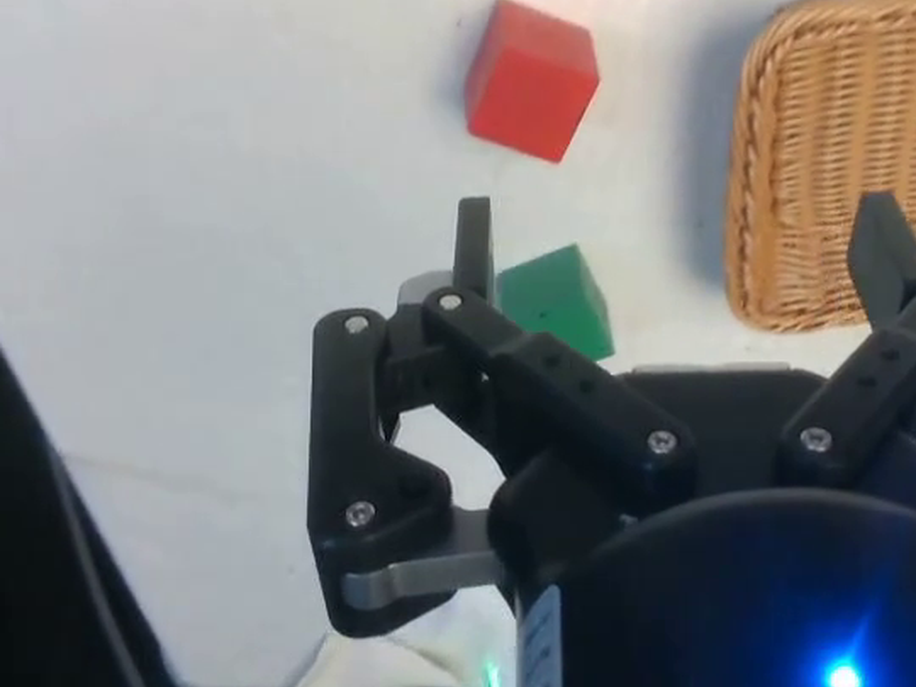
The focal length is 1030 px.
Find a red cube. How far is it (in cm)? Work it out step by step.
Location: (530, 80)
Endpoints: (506, 146), (556, 17)
Apparent size = √((556 - 506)² + (146 - 17)²) = 138 px
Actual size ≈ 6.8 cm
Distance from the camera = focal length × actual size / apparent size = 1030 × 6.8 / 138 = 50.8 cm
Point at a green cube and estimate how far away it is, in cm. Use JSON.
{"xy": [557, 302], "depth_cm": 57.0}
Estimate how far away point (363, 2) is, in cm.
49.4
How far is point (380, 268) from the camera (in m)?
0.601
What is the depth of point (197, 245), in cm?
58.2
